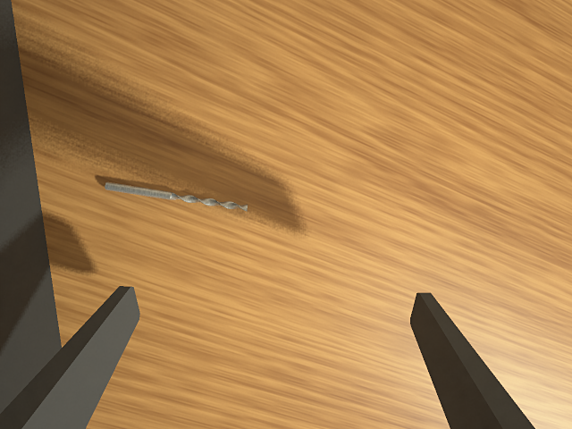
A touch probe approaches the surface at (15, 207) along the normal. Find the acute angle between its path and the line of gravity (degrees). 90
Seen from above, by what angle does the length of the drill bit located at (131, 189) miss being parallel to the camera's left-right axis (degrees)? 9
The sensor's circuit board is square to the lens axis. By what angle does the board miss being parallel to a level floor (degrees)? 9
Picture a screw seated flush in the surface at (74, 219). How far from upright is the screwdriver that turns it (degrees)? 0
